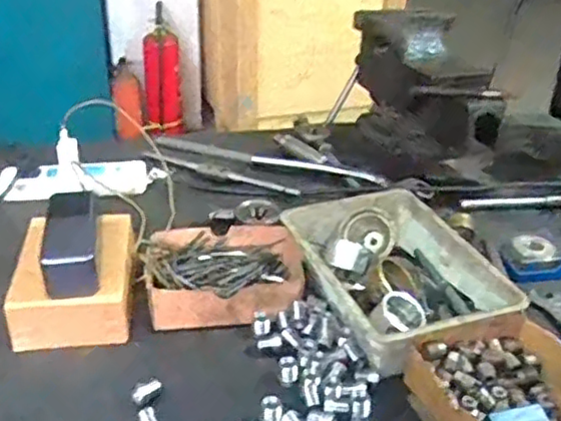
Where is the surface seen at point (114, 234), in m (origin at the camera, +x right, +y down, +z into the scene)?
(-0.190, 0.027, 0.761)

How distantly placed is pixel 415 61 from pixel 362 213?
1.370 ft

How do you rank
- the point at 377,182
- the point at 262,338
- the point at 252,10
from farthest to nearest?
the point at 252,10
the point at 377,182
the point at 262,338

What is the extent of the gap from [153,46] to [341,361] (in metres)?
1.989

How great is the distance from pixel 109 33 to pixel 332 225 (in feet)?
6.057

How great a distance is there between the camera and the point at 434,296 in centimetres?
73.9

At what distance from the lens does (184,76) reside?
8.514ft

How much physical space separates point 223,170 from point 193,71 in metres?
1.636

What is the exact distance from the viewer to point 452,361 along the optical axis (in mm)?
647

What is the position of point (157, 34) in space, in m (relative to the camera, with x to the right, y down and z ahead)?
(-0.445, -0.638, 2.421)

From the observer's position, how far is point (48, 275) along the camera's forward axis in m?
0.656

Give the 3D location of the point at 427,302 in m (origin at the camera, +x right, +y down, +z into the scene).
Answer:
(0.160, 0.100, 0.741)

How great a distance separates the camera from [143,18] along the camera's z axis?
2371 millimetres

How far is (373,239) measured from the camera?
0.860m

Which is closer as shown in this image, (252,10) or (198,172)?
(198,172)

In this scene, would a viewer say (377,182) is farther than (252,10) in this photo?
No

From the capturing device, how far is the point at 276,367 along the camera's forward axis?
2.186 ft

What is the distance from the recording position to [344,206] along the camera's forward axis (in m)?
0.829

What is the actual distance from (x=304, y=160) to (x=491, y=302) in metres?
0.443

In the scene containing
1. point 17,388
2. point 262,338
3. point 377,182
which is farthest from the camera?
point 377,182

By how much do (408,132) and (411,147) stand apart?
28 millimetres

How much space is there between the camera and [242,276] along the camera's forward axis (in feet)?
2.546

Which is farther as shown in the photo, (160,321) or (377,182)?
(377,182)
